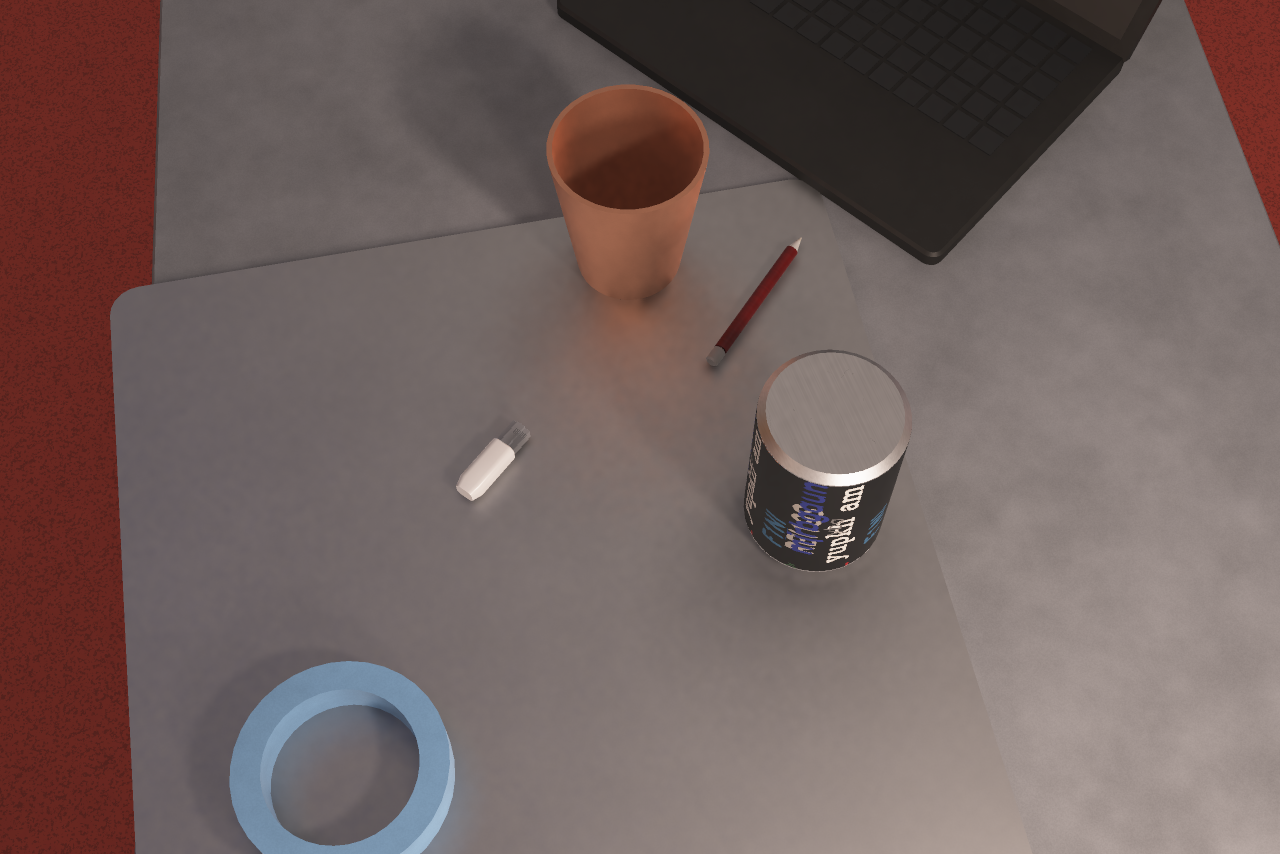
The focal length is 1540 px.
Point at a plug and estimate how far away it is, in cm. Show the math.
Location: (492, 461)
Endpoints: (463, 494), (523, 426)
Span in the image = √((523 − 463)² + (494 − 426)²) = 91 px
Real span ≈ 5.0 cm
Distance from the camera = focal length × real span ÷ span in the image = 1540 × 5.0 ÷ 91 = 84.6 cm
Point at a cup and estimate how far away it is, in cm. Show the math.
Location: (628, 171)
Endpoints: (608, 86), (667, 284)
Span in the image = √((667 − 608)² + (284 − 86)²) = 207 px
Real span ≈ 11.7 cm
Distance from the camera = focal length × real span ÷ span in the image = 1540 × 11.7 ÷ 207 = 87.0 cm
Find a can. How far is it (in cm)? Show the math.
Location: (824, 458)
Endpoints: (751, 446), (897, 475)
Span in the image = √((897 − 751)² + (475 − 446)²) = 149 px
Real span ≈ 7.0 cm
Distance from the camera = focal length × real span ÷ span in the image = 1540 × 7.0 ÷ 149 = 72.3 cm
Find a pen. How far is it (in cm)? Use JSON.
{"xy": [753, 304], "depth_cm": 88.1}
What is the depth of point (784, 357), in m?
0.873
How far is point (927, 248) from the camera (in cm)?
89.7
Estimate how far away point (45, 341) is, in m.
1.797
